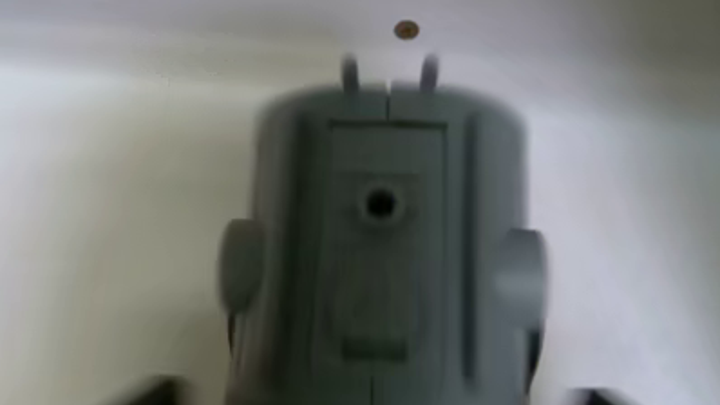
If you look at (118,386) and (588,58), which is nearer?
(118,386)

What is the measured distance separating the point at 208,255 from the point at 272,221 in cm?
7.3

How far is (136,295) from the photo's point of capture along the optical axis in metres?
0.154

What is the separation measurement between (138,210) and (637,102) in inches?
5.87

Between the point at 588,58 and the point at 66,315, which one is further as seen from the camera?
the point at 588,58

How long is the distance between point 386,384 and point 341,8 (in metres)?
0.150

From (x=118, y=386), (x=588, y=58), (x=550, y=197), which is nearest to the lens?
(x=118, y=386)

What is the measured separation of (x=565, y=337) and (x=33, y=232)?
0.483ft

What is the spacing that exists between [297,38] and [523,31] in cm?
7.2

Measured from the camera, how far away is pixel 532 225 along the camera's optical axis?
160mm

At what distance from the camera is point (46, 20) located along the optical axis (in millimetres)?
201

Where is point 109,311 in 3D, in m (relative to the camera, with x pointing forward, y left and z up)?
(0.152, 0.066, -0.029)

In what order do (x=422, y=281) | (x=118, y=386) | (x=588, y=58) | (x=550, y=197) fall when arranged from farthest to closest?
(x=588, y=58)
(x=550, y=197)
(x=118, y=386)
(x=422, y=281)

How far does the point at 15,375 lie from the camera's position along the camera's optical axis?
0.145 meters

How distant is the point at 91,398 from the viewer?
5.57 inches

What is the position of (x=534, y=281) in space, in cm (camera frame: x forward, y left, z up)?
(8.5, -2.5, -1.2)

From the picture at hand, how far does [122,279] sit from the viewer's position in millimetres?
156

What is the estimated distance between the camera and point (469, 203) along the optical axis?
0.291 feet

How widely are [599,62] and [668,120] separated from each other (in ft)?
0.089

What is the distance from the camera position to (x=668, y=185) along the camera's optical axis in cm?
16.4

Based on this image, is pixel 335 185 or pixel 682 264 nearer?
pixel 335 185

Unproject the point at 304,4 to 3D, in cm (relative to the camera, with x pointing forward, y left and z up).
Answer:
(19.9, 1.8, 6.6)

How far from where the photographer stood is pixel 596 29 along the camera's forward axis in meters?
0.189
